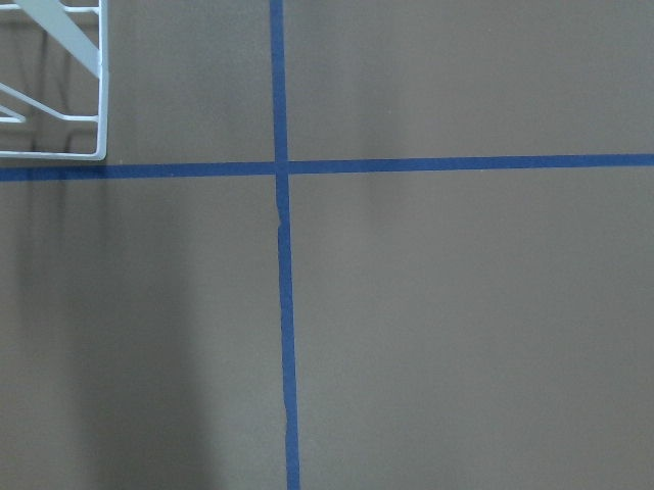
### What depth does the camera see the surface at (574, 217) at? I need it in centimetres.
38.9 centimetres.

### Checking: how far is the surface at (228, 307) from my camera right now? I need it in centimetres.
35.6 centimetres.

### how far away is the surface at (148, 214) from the camera in this shot
I need it in centimetres.
34.9 centimetres.

